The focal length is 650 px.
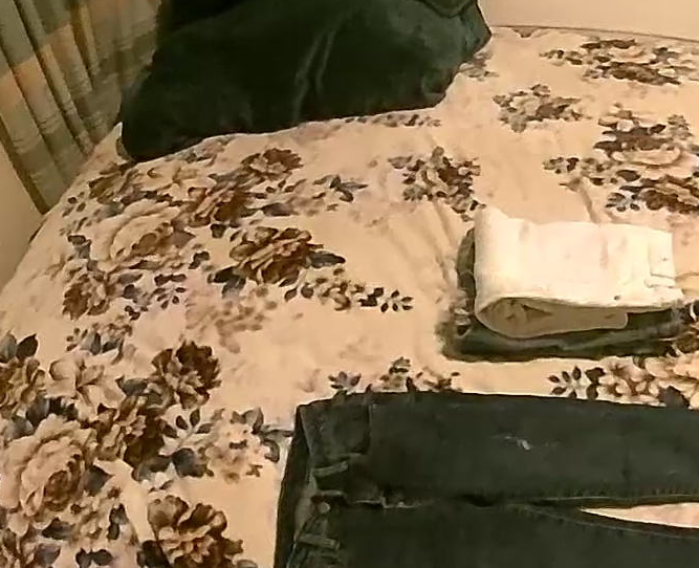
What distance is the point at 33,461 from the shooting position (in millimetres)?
971

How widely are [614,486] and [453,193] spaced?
26.82 inches

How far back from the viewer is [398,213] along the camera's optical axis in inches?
48.55

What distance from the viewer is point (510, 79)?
1.595 meters

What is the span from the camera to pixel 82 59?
5.937 ft

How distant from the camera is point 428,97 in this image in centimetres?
151.8

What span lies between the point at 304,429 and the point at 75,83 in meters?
1.403

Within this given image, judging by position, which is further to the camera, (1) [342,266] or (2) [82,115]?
(2) [82,115]

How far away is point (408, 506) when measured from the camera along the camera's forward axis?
79.5 cm

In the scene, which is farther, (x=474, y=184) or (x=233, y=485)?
(x=474, y=184)

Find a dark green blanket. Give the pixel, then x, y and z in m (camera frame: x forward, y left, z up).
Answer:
(313, 26), at (1.518, 0.106, 0.645)

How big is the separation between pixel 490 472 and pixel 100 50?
180.4 cm

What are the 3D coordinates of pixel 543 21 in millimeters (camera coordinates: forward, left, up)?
(1870, -561, 862)

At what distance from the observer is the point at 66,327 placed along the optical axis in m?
1.176

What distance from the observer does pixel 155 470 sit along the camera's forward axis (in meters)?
0.914

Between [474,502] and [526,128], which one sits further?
[526,128]

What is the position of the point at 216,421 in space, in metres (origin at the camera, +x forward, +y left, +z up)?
(0.956, 0.205, -0.201)

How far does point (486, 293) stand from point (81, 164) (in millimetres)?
1370
